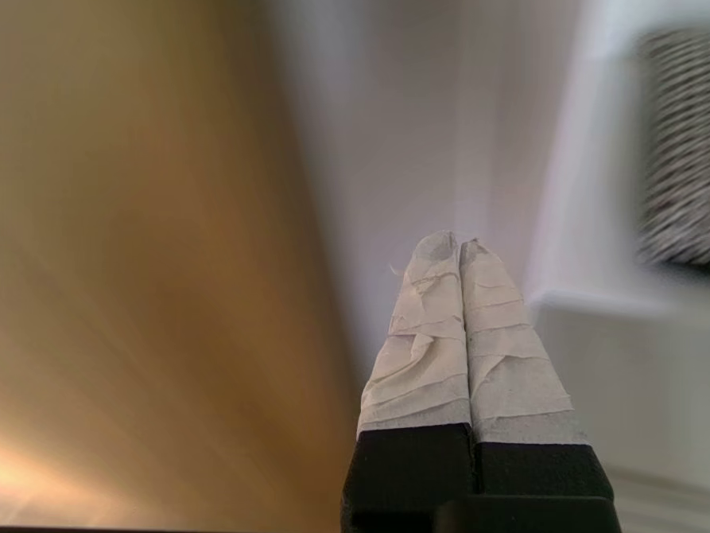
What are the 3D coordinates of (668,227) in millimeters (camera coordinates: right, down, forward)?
(310, -39, 483)

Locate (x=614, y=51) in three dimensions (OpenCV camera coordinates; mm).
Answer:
(405, -334, 772)

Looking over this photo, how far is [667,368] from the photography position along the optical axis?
3.036 feet

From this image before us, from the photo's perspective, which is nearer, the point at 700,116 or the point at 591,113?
the point at 700,116

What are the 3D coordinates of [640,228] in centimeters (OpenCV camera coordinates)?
(31.8, -4.2, 54.8)

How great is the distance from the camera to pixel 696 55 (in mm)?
645

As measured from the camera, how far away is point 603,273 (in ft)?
1.722

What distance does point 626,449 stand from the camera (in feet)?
2.779

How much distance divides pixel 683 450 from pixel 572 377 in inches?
8.47

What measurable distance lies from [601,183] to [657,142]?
0.079 m

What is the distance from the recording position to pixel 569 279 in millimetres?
526

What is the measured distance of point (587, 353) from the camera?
965 millimetres

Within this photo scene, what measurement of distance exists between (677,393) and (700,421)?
59 millimetres

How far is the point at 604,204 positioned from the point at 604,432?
481 mm

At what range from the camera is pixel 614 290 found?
510 mm

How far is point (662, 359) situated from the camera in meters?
0.938

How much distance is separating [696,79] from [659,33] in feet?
0.603

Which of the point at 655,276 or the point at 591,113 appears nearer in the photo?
the point at 655,276

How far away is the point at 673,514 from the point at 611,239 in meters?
0.532

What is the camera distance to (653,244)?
0.514 m
